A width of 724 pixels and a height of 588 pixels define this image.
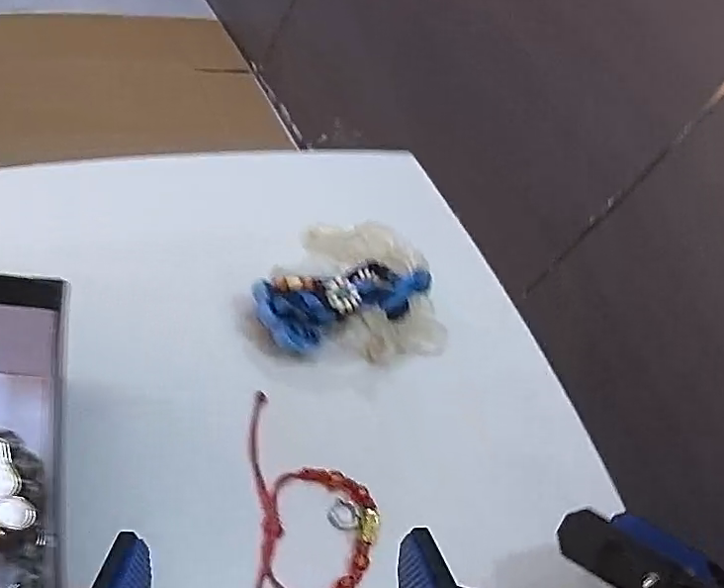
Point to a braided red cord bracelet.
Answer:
(319,539)

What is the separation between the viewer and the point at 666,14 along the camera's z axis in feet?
1.902

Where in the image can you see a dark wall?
(715,5)

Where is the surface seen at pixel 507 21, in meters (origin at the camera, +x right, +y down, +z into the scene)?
(0.205, -0.371, 0.752)

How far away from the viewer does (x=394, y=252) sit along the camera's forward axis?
292 mm

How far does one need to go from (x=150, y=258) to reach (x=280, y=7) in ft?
3.466

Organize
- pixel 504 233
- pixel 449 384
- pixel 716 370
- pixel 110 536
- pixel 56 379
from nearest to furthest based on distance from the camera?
pixel 56 379, pixel 110 536, pixel 449 384, pixel 716 370, pixel 504 233

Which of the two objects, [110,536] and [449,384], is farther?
[449,384]

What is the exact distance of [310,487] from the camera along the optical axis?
0.235 metres

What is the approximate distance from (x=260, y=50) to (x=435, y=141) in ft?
1.791

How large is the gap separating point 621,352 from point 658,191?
19.2cm

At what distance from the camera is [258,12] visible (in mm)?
1208

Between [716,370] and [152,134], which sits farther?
[152,134]

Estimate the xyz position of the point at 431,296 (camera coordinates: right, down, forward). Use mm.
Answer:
(39, 1, 338)

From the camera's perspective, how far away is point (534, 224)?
76.3cm

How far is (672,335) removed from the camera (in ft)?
2.043

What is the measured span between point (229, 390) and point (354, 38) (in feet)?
2.925

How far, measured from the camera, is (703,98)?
56.4cm

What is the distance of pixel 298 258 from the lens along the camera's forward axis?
0.309 meters
